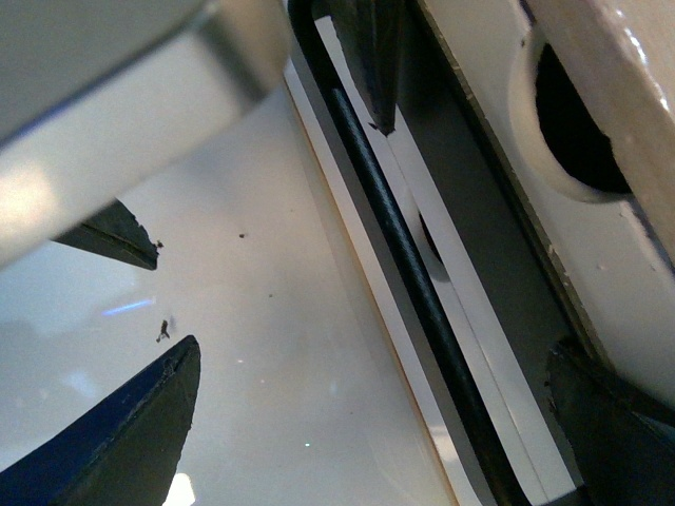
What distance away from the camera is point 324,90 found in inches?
4.40

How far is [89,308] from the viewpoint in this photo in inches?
9.66

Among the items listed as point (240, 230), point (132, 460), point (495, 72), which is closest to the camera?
point (132, 460)

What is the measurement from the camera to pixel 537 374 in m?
0.113

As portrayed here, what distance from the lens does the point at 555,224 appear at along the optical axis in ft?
0.315

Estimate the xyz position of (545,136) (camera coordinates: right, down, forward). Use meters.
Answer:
(0.047, -0.028, 0.094)

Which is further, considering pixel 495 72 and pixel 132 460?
pixel 495 72

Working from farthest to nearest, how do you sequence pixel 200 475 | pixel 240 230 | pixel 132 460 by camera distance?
1. pixel 240 230
2. pixel 200 475
3. pixel 132 460

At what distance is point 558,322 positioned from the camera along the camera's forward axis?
0.099 m

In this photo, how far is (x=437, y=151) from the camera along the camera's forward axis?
0.125m

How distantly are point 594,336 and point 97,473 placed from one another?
101 mm

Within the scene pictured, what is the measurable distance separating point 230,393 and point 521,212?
20.2 centimetres

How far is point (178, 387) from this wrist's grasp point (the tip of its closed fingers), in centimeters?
4.3

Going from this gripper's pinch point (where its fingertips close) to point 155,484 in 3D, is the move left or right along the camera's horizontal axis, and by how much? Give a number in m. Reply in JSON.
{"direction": "left", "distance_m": 0.043}

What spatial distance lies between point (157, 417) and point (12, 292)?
223mm

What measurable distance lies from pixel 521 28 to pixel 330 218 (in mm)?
201

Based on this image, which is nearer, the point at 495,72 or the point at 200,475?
the point at 495,72

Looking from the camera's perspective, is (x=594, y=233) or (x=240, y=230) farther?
(x=240, y=230)

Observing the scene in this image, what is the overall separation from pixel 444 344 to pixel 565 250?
0.035 meters

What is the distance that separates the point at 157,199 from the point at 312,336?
132 mm

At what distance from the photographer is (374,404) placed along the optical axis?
0.845ft

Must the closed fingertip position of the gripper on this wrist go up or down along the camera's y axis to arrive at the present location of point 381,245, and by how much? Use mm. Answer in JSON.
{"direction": "up", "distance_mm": 26}

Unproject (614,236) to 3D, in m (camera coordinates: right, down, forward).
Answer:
(0.055, -0.004, 0.082)

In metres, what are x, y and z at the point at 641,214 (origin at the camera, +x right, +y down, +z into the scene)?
(0.055, -0.008, 0.076)

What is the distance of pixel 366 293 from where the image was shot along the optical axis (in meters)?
0.272

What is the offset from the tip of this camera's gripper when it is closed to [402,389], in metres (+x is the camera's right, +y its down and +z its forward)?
(0.032, 0.060, 0.161)

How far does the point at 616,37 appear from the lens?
0.069 meters
